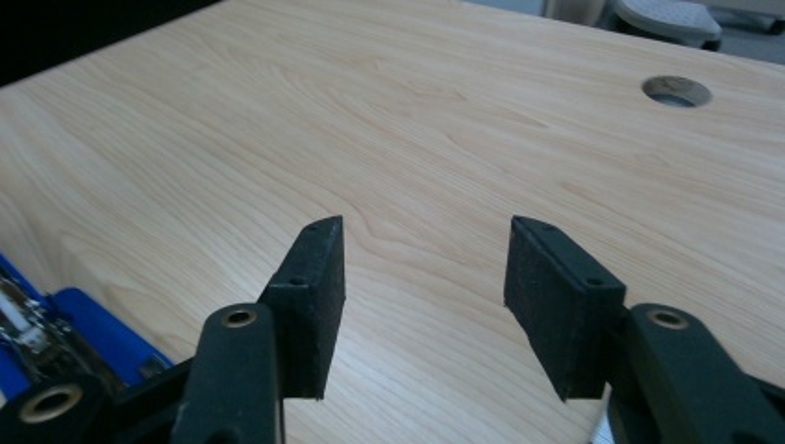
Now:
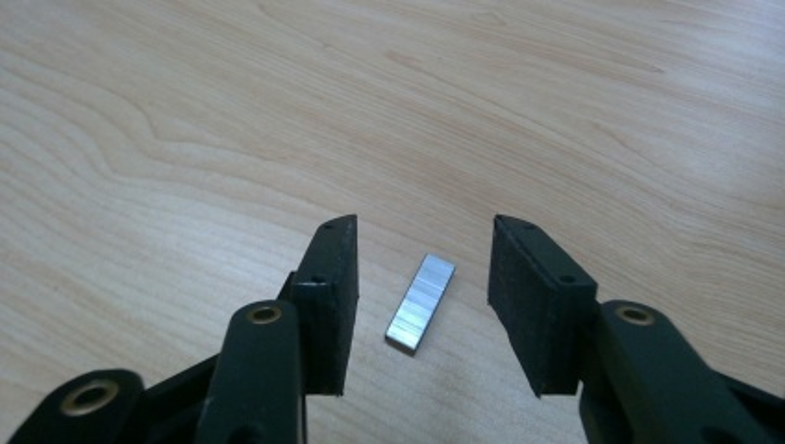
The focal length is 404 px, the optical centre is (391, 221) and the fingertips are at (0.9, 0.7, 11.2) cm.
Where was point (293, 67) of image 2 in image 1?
[479, 188]
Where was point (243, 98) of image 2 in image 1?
[439, 210]
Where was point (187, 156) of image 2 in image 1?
[397, 253]
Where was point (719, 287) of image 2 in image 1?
out of view
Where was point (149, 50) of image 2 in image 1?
[362, 164]
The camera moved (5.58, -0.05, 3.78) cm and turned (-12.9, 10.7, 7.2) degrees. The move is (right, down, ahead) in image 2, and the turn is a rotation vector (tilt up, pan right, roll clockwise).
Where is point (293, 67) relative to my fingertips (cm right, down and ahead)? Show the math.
Same point in image 1: (479, 188)
Lens distortion: small
Without the rotation = (479, 188) rotated by (12.9, -10.7, -7.2) degrees = (394, 88)
Disparity in x = 394 - 293 = 101 px
Pixels from centre = 394 - 391 = 3 px
Depth = (focal length * move right - pixels from centre * move ahead) / disparity = (404 * 5.58 - 3 * 3.78) / 101 = (2254.32 - 11.34) / 101 = 2242.98 / 101 = 22.2 cm
Right of the camera = (x - centre x) * depth / focal length = (293 - 391) * 22.2 / 404 = -5.4 cm
Down from the camera = (y - centre y) * depth / focal length = (67 - 221) * 22.2 / 404 = -8.5 cm
Offset = (right, down, depth) - fingertips = (-5.4, -8.5, 22.2) - (0.9, 0.7, 11.2) = (-6.3, -9.2, 11.0) cm
Between the fingers? no
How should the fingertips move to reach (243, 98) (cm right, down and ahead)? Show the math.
Same point in image 1: (439, 210)
Lens distortion: small
Without the rotation = (439, 210) rotated by (12.9, -10.7, -7.2) degrees = (356, 116)
Disparity in x = 356 - 243 = 113 px
Pixels from centre = 356 - 391 = -35 px
Depth = (focal length * move right - pixels from centre * move ahead) / disparity = (404 * 5.58 - (-35) * 3.78) / 113 = (2254.32 - (-132.3)) / 113 = 2386.62 / 113 = 21.1 cm
Right of the camera = (x - centre x) * depth / focal length = (243 - 391) * 21.1 / 404 = -7.7 cm
Down from the camera = (y - centre y) * depth / focal length = (98 - 221) * 21.1 / 404 = -6.4 cm
Offset = (right, down, depth) - fingertips = (-7.7, -6.4, 21.1) - (0.9, 0.7, 11.2) = (-8.6, -7.1, 9.9) cm
Between the fingers? no
